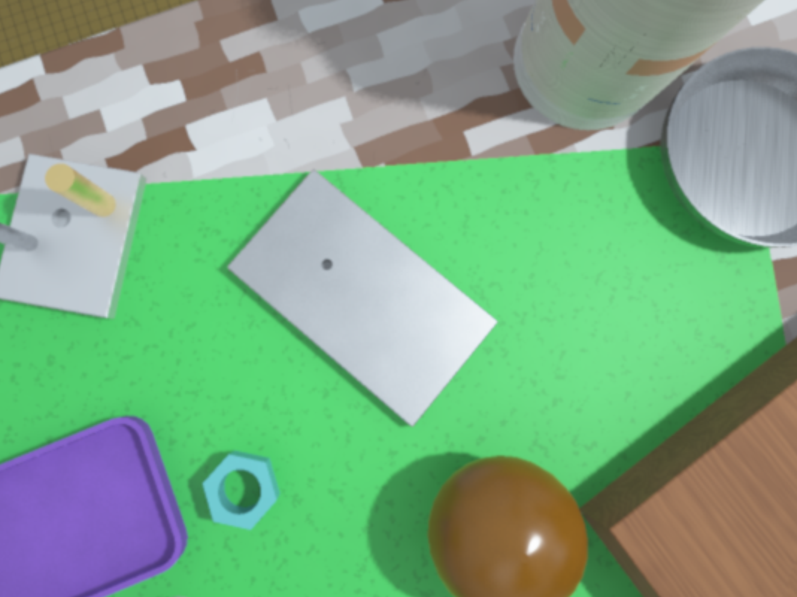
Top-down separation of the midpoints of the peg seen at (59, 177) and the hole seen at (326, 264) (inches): 3.9
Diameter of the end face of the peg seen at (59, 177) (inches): 0.4
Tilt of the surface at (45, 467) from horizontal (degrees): 0
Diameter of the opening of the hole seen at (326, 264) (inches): 0.2
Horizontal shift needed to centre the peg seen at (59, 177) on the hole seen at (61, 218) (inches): 0.7
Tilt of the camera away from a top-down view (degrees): 6
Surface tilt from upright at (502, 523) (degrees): 66
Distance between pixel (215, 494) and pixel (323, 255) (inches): 4.1
